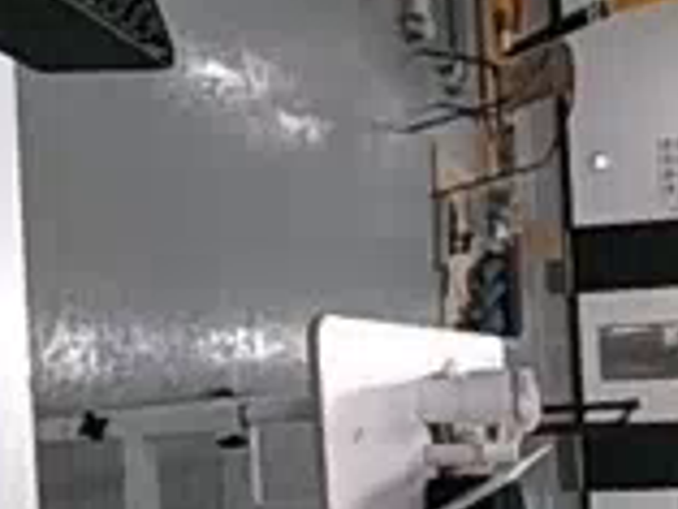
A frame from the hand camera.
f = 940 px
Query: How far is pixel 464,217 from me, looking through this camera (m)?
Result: I'd say 5.1 m.
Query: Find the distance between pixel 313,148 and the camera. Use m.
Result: It's roughly 3.2 m from the lens.
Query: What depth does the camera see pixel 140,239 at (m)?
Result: 2.2 m, roughly.
